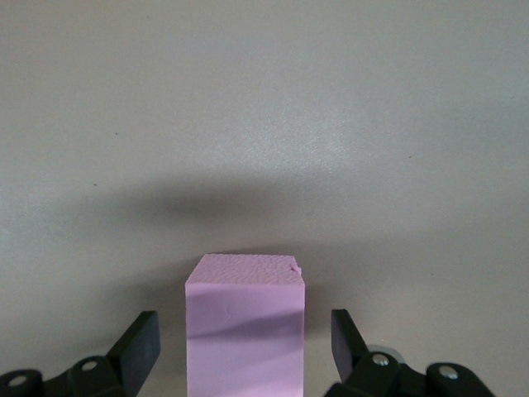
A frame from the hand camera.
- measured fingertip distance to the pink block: 0.013 m
